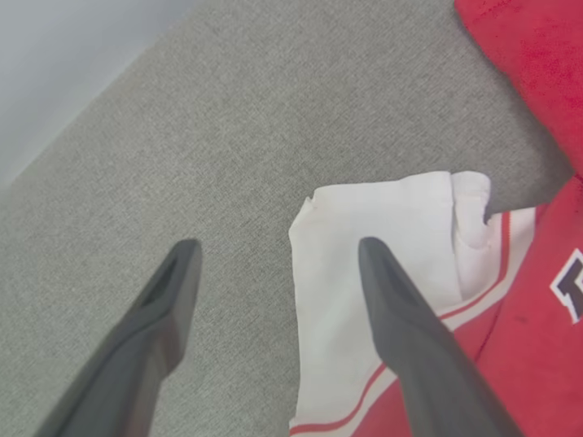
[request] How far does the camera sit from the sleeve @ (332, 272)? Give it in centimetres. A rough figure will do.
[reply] Approximately 22cm.
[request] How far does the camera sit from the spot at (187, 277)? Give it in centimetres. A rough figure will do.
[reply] Approximately 9cm.
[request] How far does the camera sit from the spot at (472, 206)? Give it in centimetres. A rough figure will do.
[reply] Approximately 20cm.
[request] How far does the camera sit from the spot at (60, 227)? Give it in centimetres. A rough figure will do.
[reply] Approximately 27cm.
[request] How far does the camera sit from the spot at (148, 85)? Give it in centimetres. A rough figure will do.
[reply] Approximately 28cm.
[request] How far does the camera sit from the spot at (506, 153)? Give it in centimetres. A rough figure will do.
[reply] Approximately 21cm.
